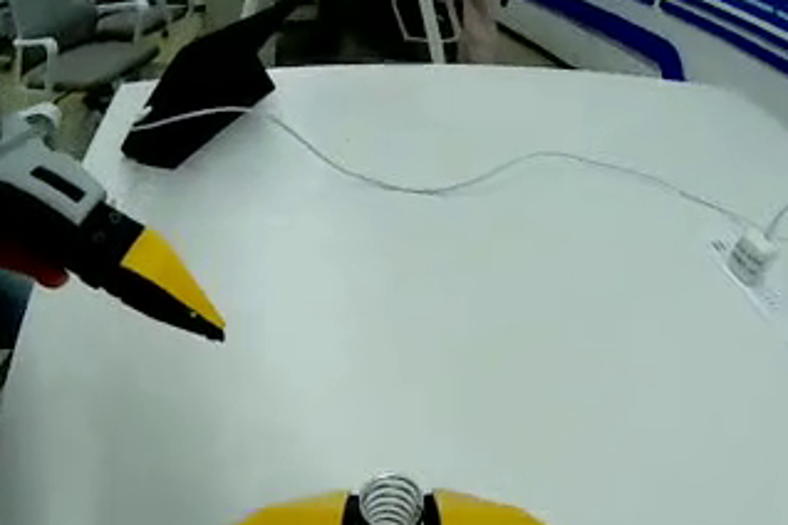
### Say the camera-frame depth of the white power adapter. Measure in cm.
37.6cm

